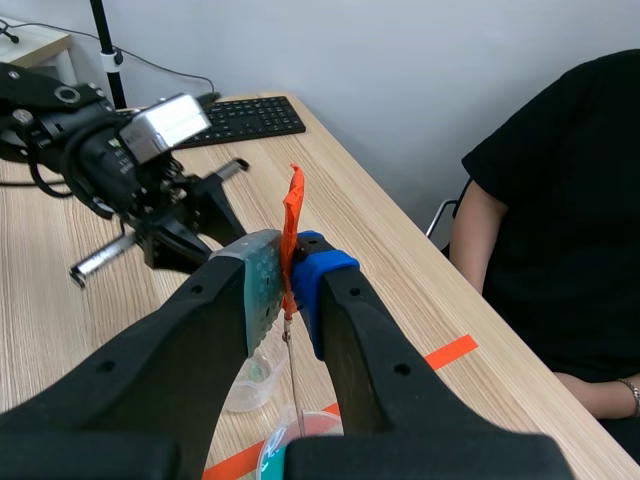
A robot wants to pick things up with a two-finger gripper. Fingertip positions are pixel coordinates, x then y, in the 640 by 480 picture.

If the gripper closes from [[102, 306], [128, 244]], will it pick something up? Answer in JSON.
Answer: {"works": false, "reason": "blocked"}

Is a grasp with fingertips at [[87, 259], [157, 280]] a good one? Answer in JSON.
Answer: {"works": true}

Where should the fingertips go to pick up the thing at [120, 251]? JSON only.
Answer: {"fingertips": [[65, 277], [150, 284]]}

